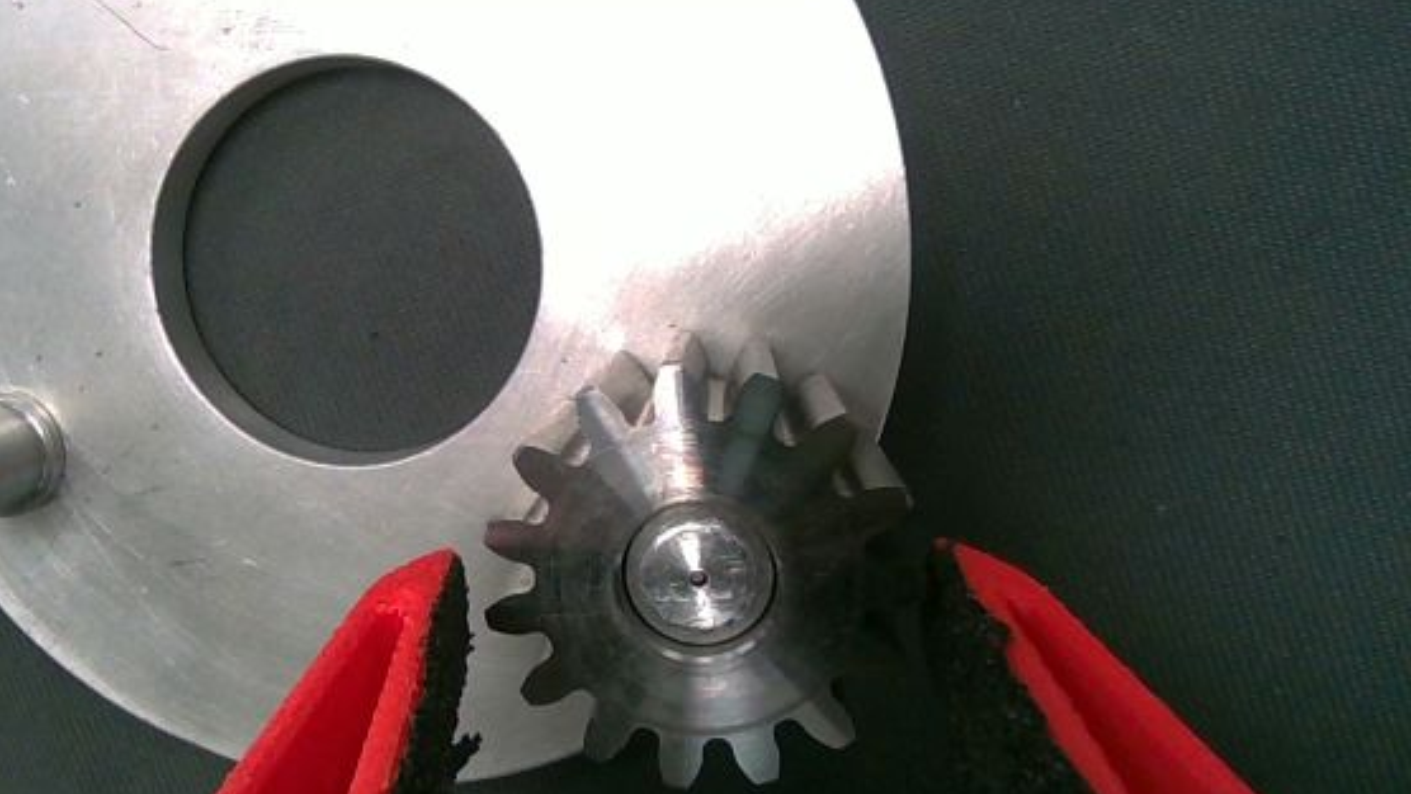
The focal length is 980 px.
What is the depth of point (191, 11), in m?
0.117
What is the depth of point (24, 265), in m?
0.122
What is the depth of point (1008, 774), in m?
0.076
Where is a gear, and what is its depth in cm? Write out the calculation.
Pixel: (706, 516)
Edge pixels: (530, 519), (863, 599)
Apparent span = √((863 − 530)² + (599 − 519)²) = 342 px
Real span ≈ 3.2 cm
Distance from the camera = focal length × real span / apparent span = 980 × 3.2 / 342 = 9.2 cm
